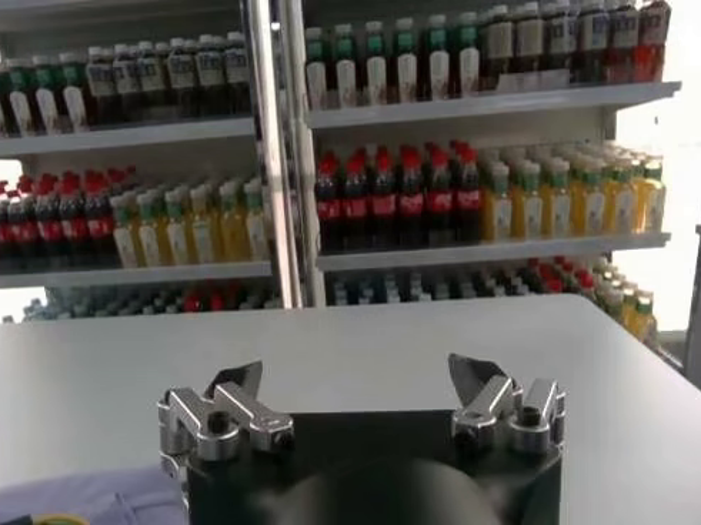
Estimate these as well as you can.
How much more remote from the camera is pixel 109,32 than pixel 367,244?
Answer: 18.7 cm
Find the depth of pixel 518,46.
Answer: 112.2 cm
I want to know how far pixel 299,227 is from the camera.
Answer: 117.7 cm
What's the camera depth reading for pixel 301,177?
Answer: 116.5 cm
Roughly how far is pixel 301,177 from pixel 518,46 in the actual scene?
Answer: 60.1 cm
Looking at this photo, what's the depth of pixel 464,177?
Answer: 116.1 cm
